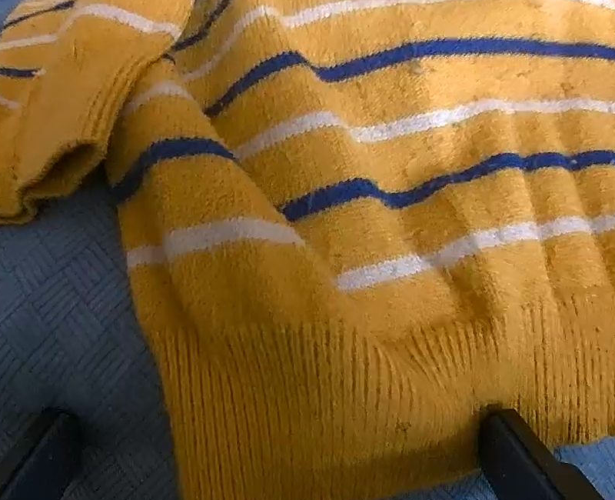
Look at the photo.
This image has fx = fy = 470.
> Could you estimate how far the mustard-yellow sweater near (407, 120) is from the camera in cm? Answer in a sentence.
The photo places the mustard-yellow sweater near (407, 120) at a depth of 12.1 cm.
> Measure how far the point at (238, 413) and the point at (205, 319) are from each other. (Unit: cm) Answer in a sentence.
The distance from the point at (238, 413) to the point at (205, 319) is 2.0 cm.
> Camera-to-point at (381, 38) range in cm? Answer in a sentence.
The distance from the camera to the point at (381, 38) is 12.3 cm.
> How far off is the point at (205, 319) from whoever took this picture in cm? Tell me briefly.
The point at (205, 319) sits 9.2 cm from the camera.
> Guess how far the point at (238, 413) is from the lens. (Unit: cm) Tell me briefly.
The depth of the point at (238, 413) is 8.7 cm.
